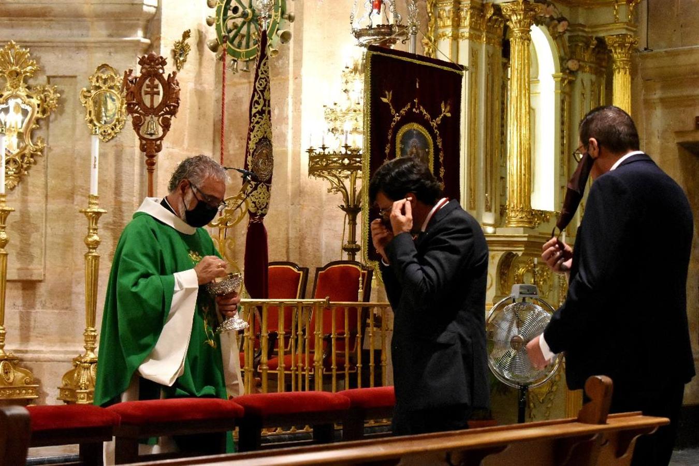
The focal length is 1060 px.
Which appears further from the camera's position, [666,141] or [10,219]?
[666,141]

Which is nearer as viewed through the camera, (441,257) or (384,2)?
(441,257)

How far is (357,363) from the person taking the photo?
780 centimetres

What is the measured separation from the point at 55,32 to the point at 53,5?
0.77ft

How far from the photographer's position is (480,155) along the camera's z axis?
9727 millimetres

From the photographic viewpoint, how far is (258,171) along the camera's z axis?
796 centimetres

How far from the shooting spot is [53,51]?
9.28m

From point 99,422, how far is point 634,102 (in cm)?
828

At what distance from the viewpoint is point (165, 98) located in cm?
796

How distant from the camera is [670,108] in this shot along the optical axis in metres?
11.1

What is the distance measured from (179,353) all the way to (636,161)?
217 cm

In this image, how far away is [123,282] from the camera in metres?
4.73

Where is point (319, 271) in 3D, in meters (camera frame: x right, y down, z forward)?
(-0.27, 0.34, 9.48)

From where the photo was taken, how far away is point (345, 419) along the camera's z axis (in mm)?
5344

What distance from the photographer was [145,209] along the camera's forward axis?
16.4 feet

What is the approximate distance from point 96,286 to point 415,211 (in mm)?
4744

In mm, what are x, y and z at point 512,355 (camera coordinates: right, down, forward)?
(1102, 826, 7145)

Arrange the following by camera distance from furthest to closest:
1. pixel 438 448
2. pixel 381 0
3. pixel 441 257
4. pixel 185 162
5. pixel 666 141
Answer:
pixel 666 141 → pixel 381 0 → pixel 185 162 → pixel 441 257 → pixel 438 448

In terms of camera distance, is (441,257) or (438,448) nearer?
(438,448)

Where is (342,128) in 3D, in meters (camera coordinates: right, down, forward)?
(-0.06, -0.96, 9.71)

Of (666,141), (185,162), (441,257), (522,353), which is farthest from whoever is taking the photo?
(666,141)

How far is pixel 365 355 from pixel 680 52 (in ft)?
15.2

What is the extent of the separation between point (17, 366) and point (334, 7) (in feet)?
14.5
